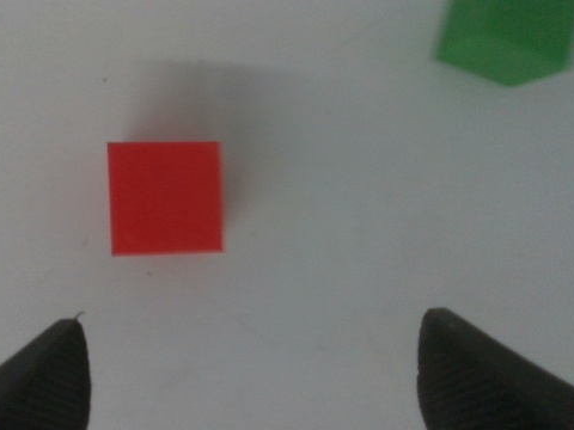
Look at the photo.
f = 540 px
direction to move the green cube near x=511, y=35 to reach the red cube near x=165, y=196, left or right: left
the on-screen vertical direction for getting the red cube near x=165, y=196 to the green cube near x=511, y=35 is up
